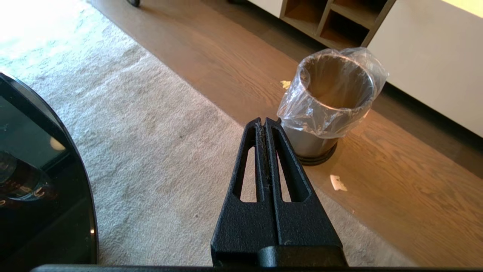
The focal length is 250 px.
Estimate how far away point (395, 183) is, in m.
0.840
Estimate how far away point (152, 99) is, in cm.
95.1
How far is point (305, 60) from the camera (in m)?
0.663
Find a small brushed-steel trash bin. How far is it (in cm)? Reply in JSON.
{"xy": [339, 79], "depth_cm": 72.0}
